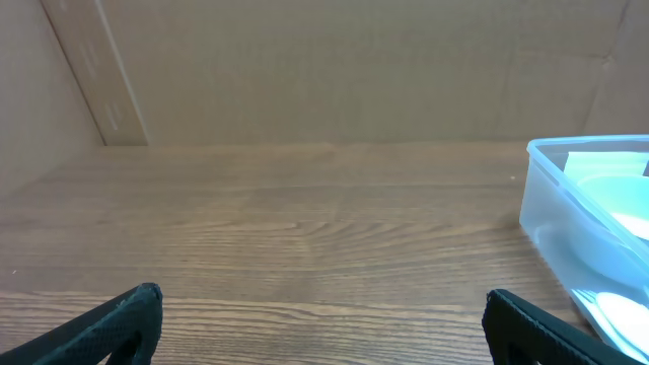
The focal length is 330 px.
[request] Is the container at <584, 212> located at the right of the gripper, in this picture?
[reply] Yes
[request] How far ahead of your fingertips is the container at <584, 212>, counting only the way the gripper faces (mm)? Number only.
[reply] 144
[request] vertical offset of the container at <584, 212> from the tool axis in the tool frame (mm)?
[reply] 58 down
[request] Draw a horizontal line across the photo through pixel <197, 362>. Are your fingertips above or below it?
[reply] Above
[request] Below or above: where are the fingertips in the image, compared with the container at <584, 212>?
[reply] Below
